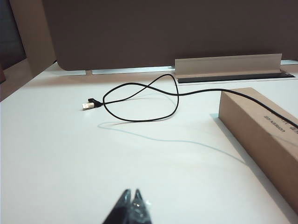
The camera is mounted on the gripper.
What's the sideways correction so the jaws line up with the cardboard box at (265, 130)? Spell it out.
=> seventeen centimetres right
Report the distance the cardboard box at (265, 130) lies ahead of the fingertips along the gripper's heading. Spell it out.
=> nineteen centimetres
